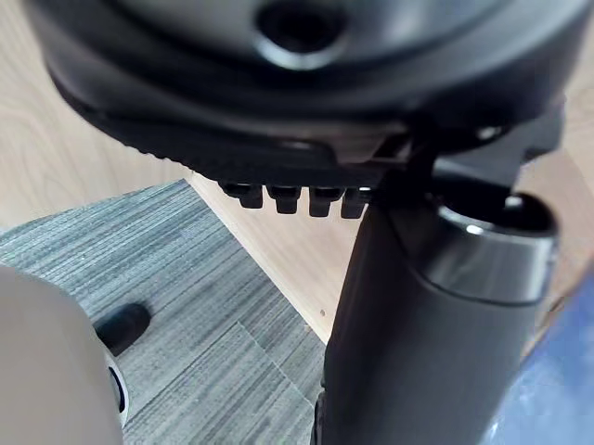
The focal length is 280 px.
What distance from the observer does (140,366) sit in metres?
0.501

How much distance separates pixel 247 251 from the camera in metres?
0.638

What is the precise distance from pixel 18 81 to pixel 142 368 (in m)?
0.467

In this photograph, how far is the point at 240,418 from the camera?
1.813ft

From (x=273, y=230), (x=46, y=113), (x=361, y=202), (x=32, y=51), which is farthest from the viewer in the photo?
(x=273, y=230)

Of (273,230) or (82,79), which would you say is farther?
(273,230)

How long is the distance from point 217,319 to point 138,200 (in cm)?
29.1

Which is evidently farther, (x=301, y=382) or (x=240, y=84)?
(x=301, y=382)

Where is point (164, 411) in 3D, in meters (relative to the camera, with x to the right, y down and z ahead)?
(-0.262, 0.318, 0.501)

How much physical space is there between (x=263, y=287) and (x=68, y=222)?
38.7 centimetres

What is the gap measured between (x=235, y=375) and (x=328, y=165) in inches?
23.93

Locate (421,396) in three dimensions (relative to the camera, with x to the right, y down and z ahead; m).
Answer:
(0.022, 0.030, 0.053)

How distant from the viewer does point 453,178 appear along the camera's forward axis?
48mm

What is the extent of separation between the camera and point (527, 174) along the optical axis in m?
0.381

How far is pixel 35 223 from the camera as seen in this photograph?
0.479 metres

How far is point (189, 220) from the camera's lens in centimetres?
59.8

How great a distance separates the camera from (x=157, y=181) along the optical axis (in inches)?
21.23

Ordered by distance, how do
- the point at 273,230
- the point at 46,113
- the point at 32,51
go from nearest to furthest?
the point at 32,51 < the point at 46,113 < the point at 273,230

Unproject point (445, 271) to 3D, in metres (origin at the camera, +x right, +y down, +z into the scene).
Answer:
(0.022, 0.006, 0.044)

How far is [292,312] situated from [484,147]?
0.640m

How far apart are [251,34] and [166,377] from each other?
24.15 inches

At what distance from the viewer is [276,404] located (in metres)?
0.587

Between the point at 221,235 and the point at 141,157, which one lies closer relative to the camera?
the point at 141,157
